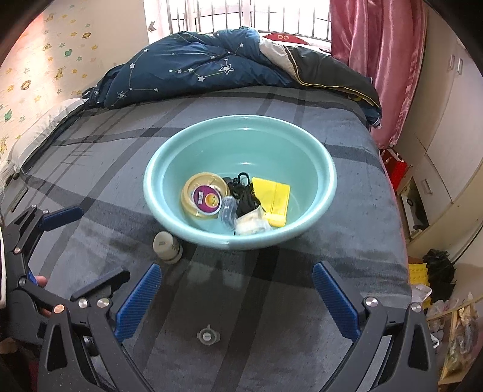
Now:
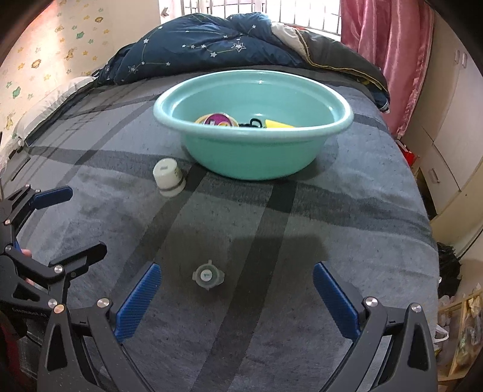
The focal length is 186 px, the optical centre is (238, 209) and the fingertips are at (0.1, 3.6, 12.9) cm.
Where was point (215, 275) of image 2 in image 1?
[213, 336]
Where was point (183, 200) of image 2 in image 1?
[182, 270]
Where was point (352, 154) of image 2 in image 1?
[337, 205]
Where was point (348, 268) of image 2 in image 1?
[316, 325]
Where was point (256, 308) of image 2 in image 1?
[244, 354]
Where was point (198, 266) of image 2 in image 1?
[200, 330]
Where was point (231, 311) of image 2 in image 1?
[227, 357]
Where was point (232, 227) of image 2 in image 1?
[223, 297]
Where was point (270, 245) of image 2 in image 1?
[254, 309]
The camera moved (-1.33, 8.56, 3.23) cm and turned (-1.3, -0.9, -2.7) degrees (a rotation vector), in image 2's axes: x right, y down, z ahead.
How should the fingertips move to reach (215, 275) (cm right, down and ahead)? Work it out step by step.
Match in image 1: (213, 336)
Lens distortion: too large to triangulate
Depth ~ 14.8 cm
Right of the camera ~ -2.0 cm
Down from the camera ~ 5.5 cm
From the fingertips = (right, down, depth) - fingertips = (-2.0, 5.5, 14.8) - (0.1, 3.6, 12.9) = (-2.1, 1.9, 1.9) cm
Between the fingers? no
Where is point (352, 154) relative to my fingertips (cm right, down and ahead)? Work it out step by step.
Match in image 1: (337, 205)
Lens distortion: too large to triangulate
Depth ~ 25.4 cm
Right of the camera ~ 18.7 cm
Down from the camera ~ -9.0 cm
From the fingertips = (right, down, depth) - fingertips = (18.7, -9.0, 25.4) - (0.1, 3.6, 12.9) = (18.6, -12.6, 12.5) cm
Between the fingers? no
